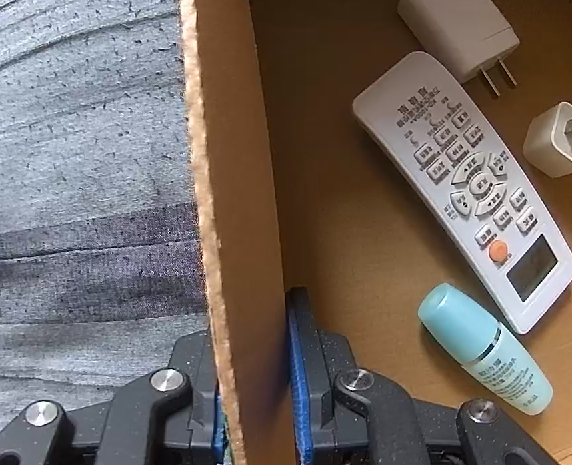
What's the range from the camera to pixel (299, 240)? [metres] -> ~0.183 metres
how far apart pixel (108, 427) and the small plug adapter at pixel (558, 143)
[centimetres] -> ~19.4 centimetres
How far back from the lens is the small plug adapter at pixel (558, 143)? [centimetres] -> ~15.4 centimetres
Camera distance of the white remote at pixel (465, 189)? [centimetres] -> ~16.2 centimetres
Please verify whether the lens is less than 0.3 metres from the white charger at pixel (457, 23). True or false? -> true
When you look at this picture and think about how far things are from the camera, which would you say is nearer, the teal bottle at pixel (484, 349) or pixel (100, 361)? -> the teal bottle at pixel (484, 349)
